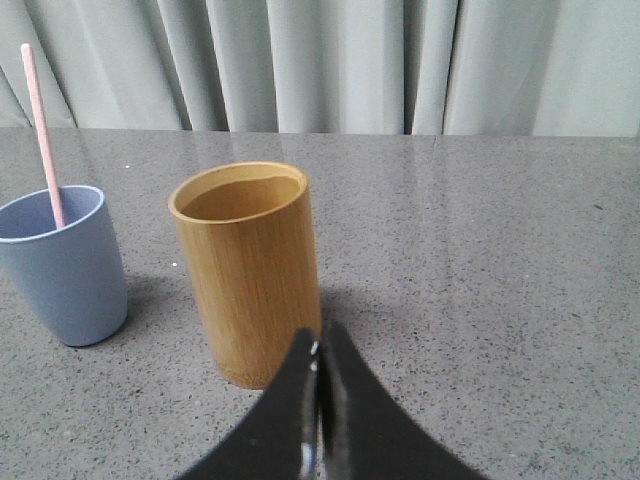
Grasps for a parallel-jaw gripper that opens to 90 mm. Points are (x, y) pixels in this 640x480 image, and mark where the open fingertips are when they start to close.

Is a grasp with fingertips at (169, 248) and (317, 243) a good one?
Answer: Yes

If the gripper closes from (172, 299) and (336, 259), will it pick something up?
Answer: No

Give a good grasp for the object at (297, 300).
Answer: [[173, 257], [321, 228]]

